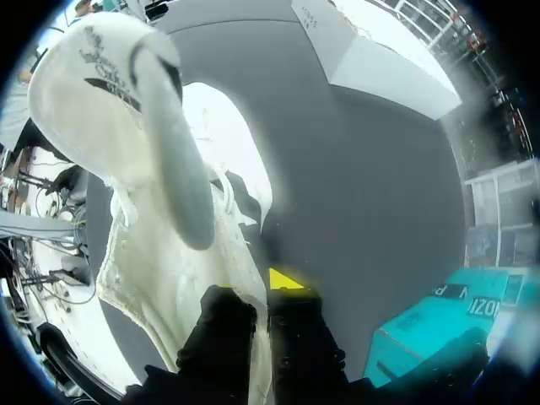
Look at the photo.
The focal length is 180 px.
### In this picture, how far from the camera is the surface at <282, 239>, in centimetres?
That's 17.2 cm.

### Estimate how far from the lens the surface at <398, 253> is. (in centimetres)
17.8 cm or so.

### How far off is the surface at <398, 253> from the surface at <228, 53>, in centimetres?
It's about 38.0 cm.

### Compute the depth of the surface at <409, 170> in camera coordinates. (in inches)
Around 7.7 in.

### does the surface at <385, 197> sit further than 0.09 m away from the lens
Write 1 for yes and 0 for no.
1

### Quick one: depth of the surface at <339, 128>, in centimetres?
19.2 cm, roughly.

